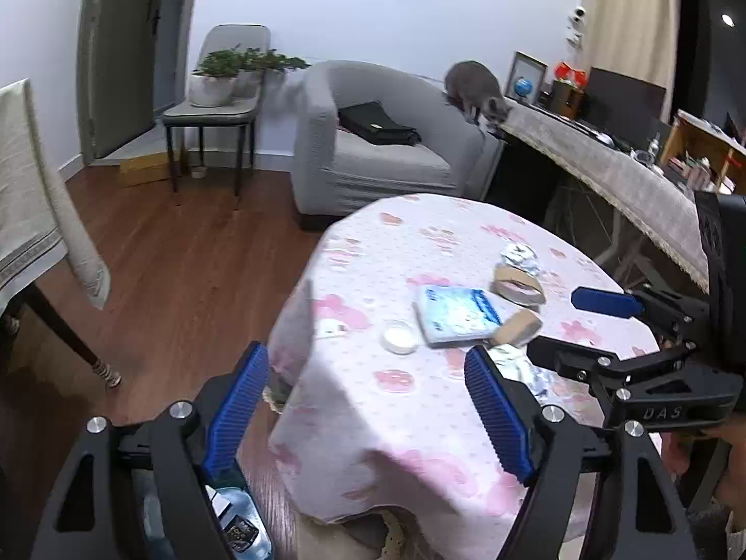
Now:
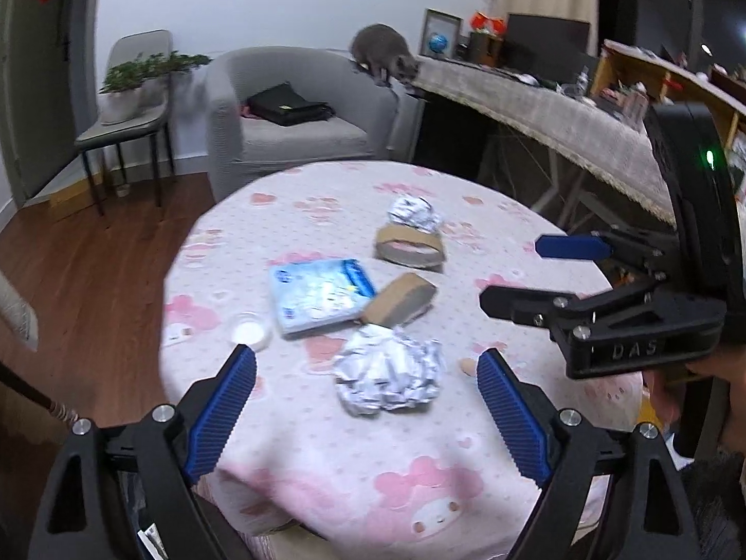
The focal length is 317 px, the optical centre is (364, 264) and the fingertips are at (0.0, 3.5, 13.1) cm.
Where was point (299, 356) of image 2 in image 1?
[441, 363]
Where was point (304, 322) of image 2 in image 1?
[449, 336]
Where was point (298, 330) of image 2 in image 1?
[444, 341]
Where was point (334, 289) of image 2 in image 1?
[469, 312]
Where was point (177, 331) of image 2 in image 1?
[332, 326]
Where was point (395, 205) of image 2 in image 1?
[508, 249]
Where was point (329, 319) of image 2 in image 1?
[468, 336]
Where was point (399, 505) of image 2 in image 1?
[511, 485]
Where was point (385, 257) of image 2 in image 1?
[499, 292]
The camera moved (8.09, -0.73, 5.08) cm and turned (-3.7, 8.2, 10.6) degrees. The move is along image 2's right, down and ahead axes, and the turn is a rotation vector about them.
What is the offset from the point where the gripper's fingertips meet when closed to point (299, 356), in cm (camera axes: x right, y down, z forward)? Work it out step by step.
Same point in image 1: (441, 363)
Lens distortion: too large to triangulate
Depth ≈ 19.9 cm
Right of the camera ≈ -4.3 cm
Down from the camera ≈ 6.1 cm
Offset = (right, down, depth) - fingertips = (-4.3, 6.1, 19.9) - (0.0, 3.5, 13.1) = (-4.3, 2.6, 6.8) cm
Would closing now pinch that exact spot? no
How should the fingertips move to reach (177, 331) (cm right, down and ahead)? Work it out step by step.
Same point in image 1: (332, 326)
Lens distortion: too large to triangulate
Depth ≈ 19.4 cm
Right of the camera ≈ -13.4 cm
Down from the camera ≈ 4.8 cm
Offset = (right, down, depth) - fingertips = (-13.4, 4.8, 19.4) - (0.0, 3.5, 13.1) = (-13.4, 1.3, 6.3) cm
Would closing now pinch that exact spot? no
